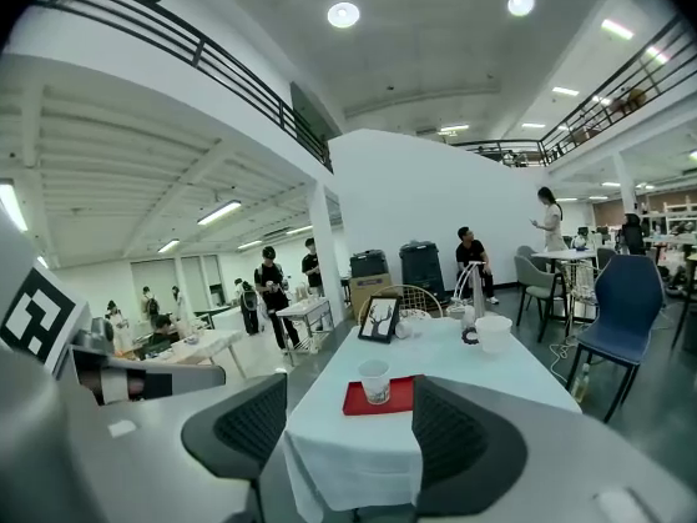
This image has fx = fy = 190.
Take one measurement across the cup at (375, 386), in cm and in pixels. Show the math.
True size ≈ 9.7 cm
Opposite edges: (372, 359), (377, 402)
Apparent size = √((377 − 372)² + (402 − 359)²) = 43 px
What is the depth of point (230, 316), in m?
4.00
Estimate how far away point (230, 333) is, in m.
1.89
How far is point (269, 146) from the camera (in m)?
1.75
